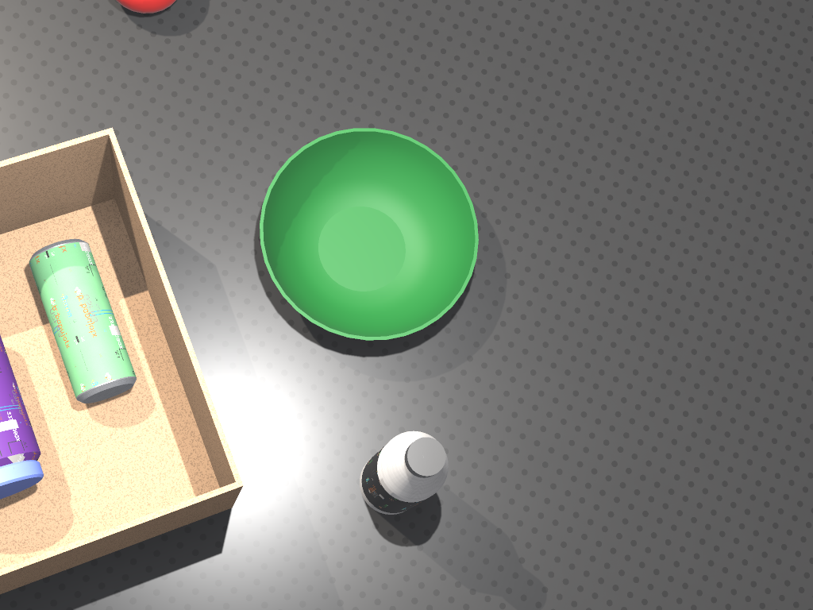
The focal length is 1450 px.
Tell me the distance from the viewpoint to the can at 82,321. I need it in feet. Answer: 4.0 feet
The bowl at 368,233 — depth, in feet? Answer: 4.4 feet
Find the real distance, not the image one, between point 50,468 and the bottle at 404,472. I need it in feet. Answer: 1.0 feet
